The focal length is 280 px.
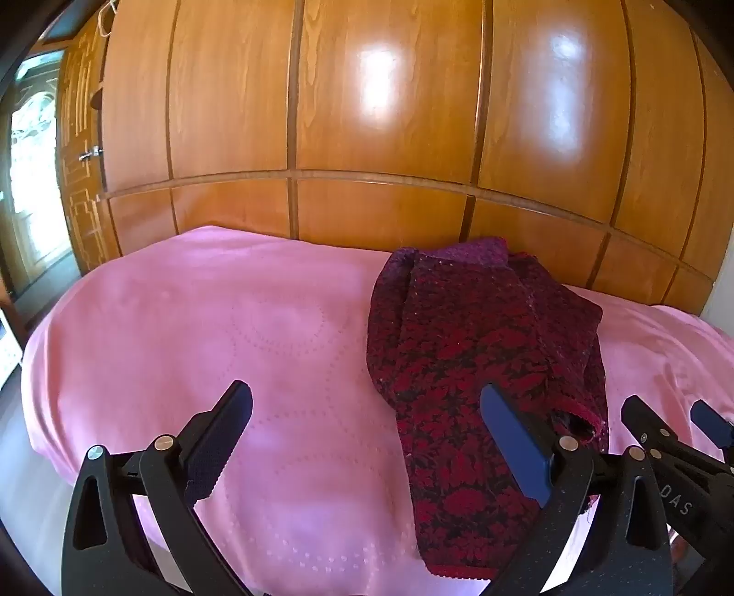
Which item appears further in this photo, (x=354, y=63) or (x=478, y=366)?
(x=354, y=63)

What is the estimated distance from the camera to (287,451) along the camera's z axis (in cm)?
21.5

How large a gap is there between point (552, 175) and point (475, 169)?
180 mm

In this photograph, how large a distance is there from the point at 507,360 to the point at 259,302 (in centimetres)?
34.2

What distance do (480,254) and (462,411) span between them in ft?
1.229

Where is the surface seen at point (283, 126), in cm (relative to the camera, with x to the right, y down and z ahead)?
(-17.4, -36.8, 48.1)

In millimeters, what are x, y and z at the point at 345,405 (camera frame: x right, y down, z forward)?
(-22, 100, 265)

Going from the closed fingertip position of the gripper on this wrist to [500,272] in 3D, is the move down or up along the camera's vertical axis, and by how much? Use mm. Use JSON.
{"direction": "up", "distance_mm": 82}

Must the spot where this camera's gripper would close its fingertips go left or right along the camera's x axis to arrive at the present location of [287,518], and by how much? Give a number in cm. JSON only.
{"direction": "left", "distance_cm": 6.2}

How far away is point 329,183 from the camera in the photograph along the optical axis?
54.6cm

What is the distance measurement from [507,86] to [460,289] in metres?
0.439

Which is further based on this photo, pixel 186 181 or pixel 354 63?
pixel 186 181

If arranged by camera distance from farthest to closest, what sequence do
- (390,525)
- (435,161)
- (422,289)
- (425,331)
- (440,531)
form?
(435,161), (422,289), (425,331), (390,525), (440,531)

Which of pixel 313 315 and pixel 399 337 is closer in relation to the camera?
pixel 399 337

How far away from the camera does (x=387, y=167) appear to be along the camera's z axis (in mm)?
515

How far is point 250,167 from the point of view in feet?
1.758

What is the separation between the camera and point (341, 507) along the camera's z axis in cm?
17.6

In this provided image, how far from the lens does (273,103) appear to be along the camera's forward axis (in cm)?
45.2

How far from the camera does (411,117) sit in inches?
17.80

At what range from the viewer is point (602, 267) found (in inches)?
21.12

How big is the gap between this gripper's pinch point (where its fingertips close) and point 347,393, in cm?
15.8

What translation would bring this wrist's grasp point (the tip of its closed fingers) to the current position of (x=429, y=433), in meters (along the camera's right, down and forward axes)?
(0.043, 0.055, 0.046)

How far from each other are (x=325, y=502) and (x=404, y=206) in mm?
530

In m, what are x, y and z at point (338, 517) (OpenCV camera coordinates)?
(-0.022, 0.164, 0.169)

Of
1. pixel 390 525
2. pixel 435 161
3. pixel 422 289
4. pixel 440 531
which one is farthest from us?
pixel 435 161

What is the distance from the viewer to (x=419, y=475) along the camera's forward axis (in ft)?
0.540

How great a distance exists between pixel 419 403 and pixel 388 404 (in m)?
0.071
